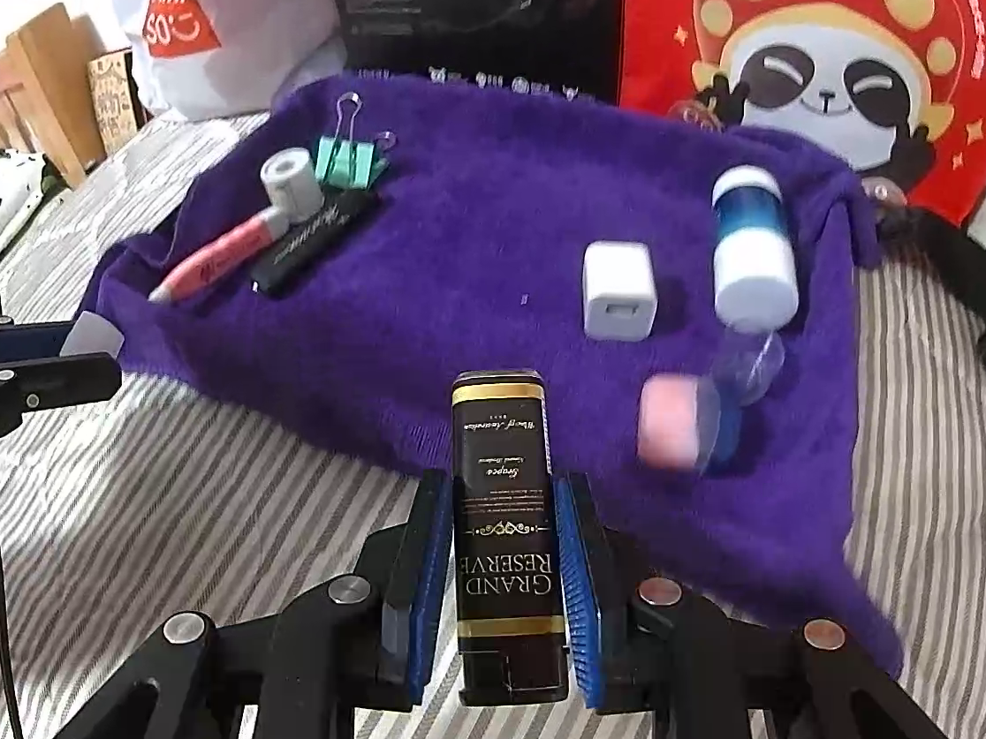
> How wide does the hand have to open to take the white charger cube in inches? Leave out the unit.
1.1
> How much length does the white charger cube have in inches? Leave out the unit.
1.6
